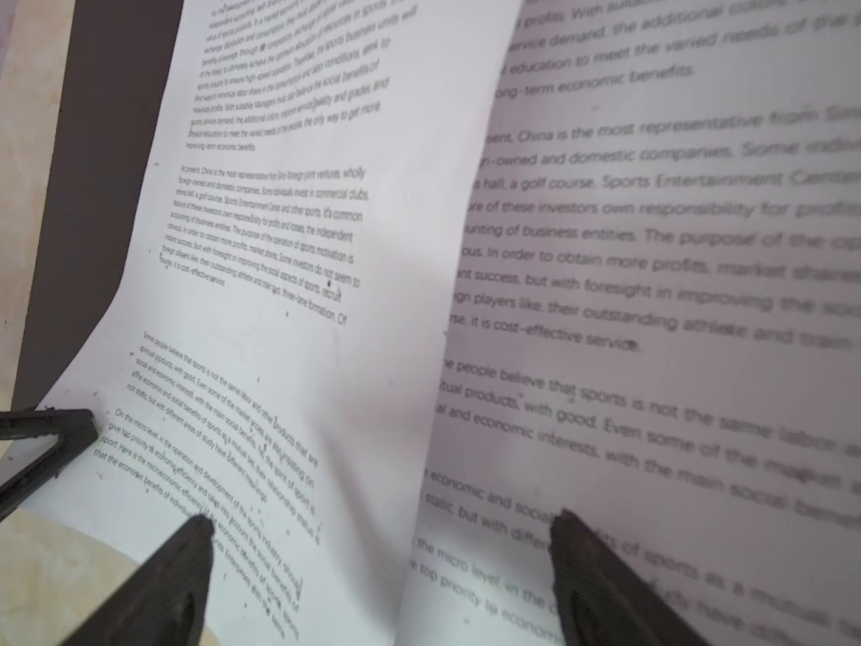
Prompt: How far is the book displaced sideways from the gripper fingers? Reply in plain English.
Response: The side-to-side move that centers the gripper on the book is 4.7 cm right.

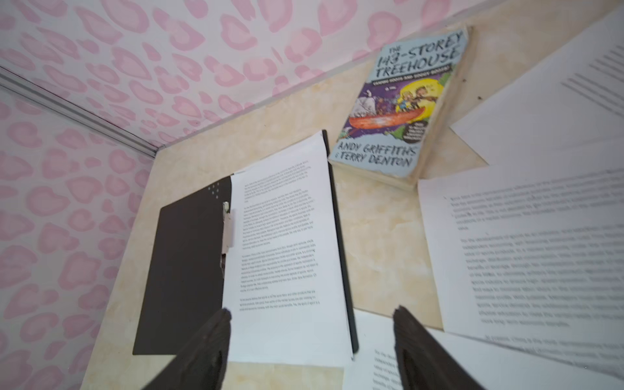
Prompt: How far is the book seen at (395, 121) displaced sideways from the gripper fingers? Reply in plain English.
Response: The side-to-side move that centers the gripper on the book seen at (395, 121) is 11.5 cm right.

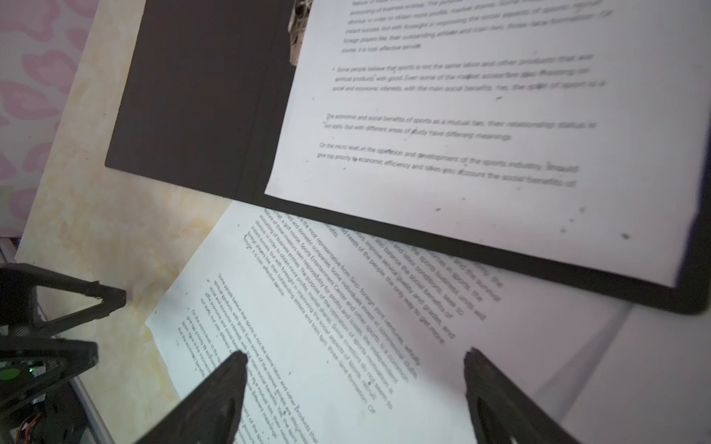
Prompt: How far is the book seen at (494, 133) displaced sideways from the gripper fingers? Reply in plain English.
Response: The side-to-side move that centers the gripper on the book seen at (494, 133) is 7.4 cm right.

